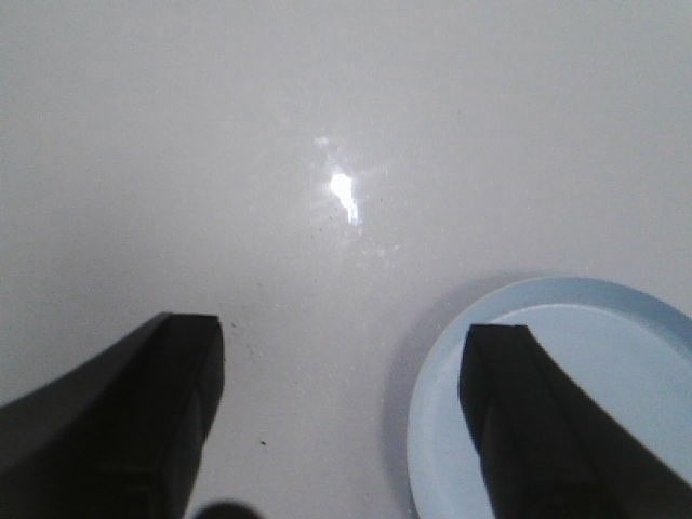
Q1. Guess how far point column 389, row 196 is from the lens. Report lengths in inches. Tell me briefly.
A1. The estimated depth of point column 389, row 196 from the camera is 13.6 in.

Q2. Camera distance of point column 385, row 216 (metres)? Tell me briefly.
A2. Looking through the camera, point column 385, row 216 is about 0.341 m away.

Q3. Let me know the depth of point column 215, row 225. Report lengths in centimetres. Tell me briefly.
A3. Point column 215, row 225 sits 34.6 cm from the camera.

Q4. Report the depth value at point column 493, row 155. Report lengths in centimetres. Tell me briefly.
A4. Point column 493, row 155 has a depth from the camera of 35.4 cm.

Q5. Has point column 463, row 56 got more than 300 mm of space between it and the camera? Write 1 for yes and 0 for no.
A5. 1

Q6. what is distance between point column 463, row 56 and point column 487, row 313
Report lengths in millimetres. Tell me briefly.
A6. Point column 487, row 313 lies at a distance from point column 463, row 56 of about 192 mm.

